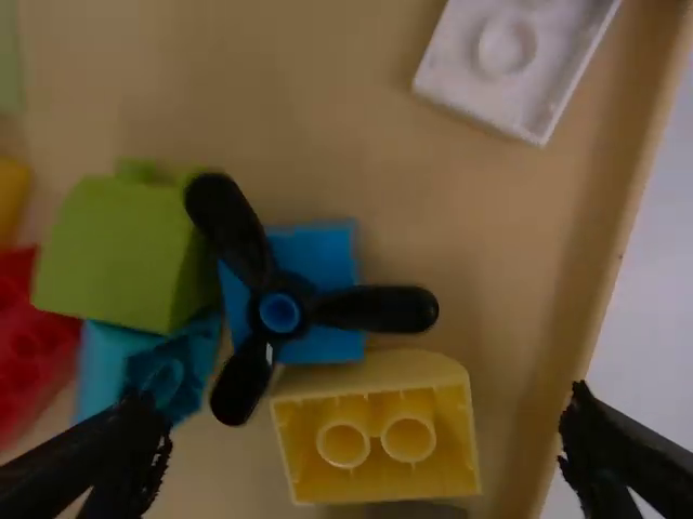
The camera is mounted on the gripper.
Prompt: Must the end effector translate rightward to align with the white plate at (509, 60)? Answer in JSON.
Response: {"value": true}

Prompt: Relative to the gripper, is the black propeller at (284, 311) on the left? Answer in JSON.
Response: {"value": true}

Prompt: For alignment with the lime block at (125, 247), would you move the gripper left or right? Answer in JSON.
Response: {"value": "left"}

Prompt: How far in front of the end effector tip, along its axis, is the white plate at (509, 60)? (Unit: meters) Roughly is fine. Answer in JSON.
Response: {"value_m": 0.03}

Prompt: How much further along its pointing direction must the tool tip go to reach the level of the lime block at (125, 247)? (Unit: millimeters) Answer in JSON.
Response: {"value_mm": 14}

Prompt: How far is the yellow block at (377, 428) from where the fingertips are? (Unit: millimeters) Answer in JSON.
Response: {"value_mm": 10}

